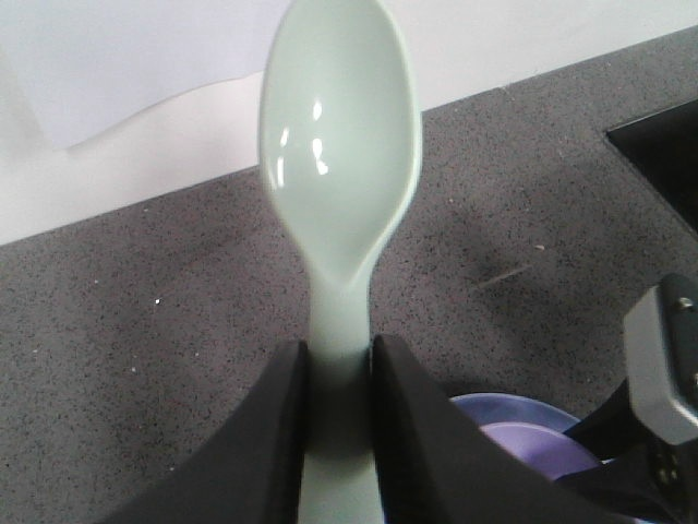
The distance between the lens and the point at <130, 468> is 0.384 m.
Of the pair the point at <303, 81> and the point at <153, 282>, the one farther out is the point at <153, 282>.
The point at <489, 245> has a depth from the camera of 0.502 m.
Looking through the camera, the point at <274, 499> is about 0.063 m away.
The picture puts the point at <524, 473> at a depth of 0.069 m.
